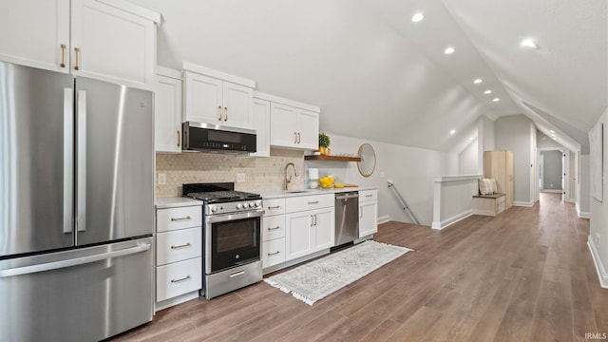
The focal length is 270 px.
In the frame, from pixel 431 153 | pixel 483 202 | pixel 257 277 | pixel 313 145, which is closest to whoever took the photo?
pixel 257 277

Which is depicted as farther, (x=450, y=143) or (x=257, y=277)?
(x=450, y=143)

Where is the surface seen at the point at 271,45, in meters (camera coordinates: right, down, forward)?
(-0.37, -1.44, 3.09)

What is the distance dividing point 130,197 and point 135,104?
69 centimetres

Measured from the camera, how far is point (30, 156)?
1599 millimetres

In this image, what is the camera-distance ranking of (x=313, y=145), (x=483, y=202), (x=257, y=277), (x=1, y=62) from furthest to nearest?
(x=483, y=202) > (x=313, y=145) > (x=257, y=277) > (x=1, y=62)

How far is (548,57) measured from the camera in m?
2.60

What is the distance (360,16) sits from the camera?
10.9 feet

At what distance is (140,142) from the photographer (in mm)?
2023

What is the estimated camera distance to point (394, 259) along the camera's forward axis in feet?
11.9

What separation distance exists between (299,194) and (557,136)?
33.0 feet

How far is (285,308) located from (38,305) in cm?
167

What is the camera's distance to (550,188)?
45.2 feet

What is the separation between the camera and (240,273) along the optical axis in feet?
8.97

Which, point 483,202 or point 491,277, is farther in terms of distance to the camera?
point 483,202

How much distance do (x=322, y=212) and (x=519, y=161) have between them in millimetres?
9551

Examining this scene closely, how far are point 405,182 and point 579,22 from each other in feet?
17.9

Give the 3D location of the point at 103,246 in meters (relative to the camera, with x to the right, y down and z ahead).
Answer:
(-1.38, 0.52, 1.86)

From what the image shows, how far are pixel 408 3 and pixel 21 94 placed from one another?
3.61 metres

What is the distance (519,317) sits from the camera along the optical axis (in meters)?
2.25

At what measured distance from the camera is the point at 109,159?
1.88 metres

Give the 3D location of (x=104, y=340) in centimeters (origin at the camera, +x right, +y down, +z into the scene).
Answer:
(-141, 120, 191)

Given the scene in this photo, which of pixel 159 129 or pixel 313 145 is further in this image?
pixel 313 145
